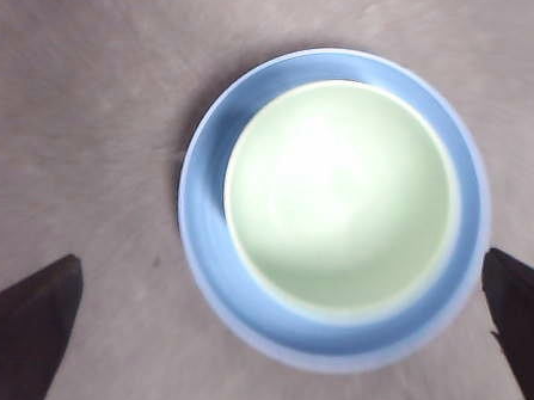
- How far does the camera sit from the bowl in centimetres?
- 36.2 centimeters.
- The plate is how far from the camera in centimetres?
- 34.2 centimeters.
- Edge to edge, how wide is the plate in centimetres?
- 20.1 centimeters.
- The plate at pixel (207,209) to the bowl at pixel (338,196), how far in centimetres?
- 8.7 centimeters.
